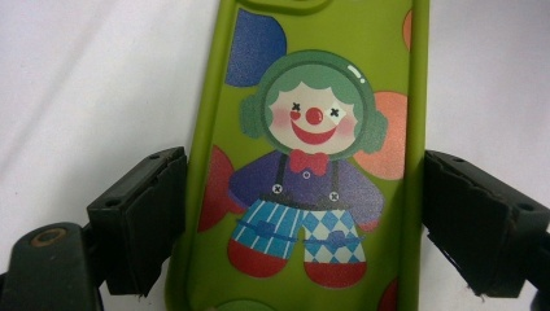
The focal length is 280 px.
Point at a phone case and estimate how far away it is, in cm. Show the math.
Location: (298, 241)
Edges: (190, 151), (421, 159)
Span in pixels = √((421 − 190)² + (159 − 151)²) = 231 px
Real span ≈ 7.0 cm
Depth = focal length × real span / span in pixels = 280 × 7.0 / 231 = 8.5 cm
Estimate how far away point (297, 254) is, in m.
0.080
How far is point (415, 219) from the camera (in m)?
0.082
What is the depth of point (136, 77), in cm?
10.8
